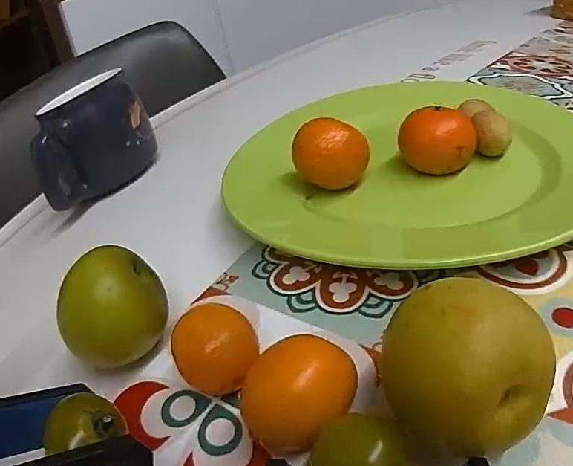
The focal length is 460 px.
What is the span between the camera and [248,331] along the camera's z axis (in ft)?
0.496

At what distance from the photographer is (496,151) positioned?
233mm

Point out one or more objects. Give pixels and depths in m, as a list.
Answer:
- green plate (421, 230): 0.193 m
- big pear (467, 365): 0.094 m

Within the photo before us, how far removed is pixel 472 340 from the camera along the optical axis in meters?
0.096

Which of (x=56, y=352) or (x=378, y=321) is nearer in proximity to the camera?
(x=378, y=321)

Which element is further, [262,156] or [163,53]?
[163,53]

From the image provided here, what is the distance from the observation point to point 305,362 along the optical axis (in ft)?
0.410

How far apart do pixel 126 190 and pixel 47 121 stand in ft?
0.282

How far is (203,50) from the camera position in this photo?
0.586 meters

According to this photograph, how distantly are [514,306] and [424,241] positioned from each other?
75mm

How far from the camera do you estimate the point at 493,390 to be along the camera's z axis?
0.092 metres

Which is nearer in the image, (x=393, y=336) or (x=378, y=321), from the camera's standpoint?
(x=393, y=336)

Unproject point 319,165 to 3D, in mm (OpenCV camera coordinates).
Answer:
(15, -34, 225)

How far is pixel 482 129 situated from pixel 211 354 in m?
0.184

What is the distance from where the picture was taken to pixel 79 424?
11.3 cm

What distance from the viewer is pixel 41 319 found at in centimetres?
23.5

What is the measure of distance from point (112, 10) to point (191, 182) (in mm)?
797

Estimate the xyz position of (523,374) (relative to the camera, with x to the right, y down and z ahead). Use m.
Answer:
(0.056, 0.032, 0.093)
